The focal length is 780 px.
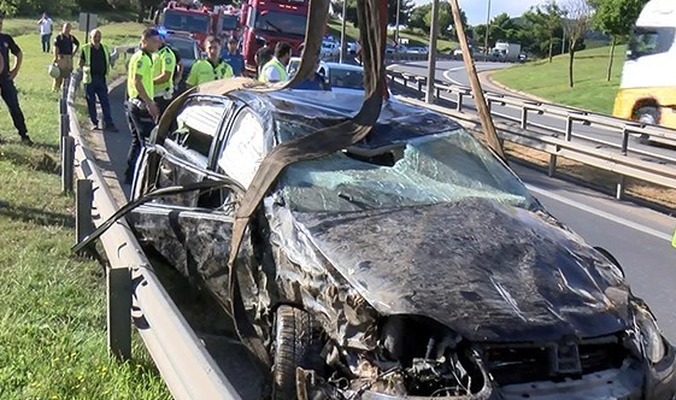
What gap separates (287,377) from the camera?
137 inches

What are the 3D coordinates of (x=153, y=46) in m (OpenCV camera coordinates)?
(-2.31, -1.93, 9.77)

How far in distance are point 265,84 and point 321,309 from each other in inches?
110

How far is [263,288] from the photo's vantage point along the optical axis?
12.9ft

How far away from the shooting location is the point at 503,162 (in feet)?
17.1

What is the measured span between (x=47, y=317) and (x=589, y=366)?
3.24 m

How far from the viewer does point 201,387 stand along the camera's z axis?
283cm

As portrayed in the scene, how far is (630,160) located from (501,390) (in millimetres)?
8310

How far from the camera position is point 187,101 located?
6187 mm

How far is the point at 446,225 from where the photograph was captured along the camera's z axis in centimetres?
387

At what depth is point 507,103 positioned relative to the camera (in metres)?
18.3

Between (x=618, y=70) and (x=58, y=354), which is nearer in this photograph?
(x=58, y=354)

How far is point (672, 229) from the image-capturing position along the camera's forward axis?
350 inches

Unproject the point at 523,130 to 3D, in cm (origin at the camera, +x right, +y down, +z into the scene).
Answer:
(313, -117, 1314)

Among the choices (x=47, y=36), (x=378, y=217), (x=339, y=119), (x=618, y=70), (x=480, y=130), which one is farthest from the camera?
(x=618, y=70)

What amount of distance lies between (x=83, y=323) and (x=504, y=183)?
2736 millimetres

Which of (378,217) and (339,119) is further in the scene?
(339,119)

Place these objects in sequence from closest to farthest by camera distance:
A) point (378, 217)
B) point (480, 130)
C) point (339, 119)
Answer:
point (378, 217) → point (339, 119) → point (480, 130)

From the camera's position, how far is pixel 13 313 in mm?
4798

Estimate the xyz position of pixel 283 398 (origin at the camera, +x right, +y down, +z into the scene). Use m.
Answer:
(-0.25, 0.90, 3.53)

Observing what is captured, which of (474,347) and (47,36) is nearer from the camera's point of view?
(474,347)

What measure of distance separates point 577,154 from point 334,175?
8.11m

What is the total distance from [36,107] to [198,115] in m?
10.9
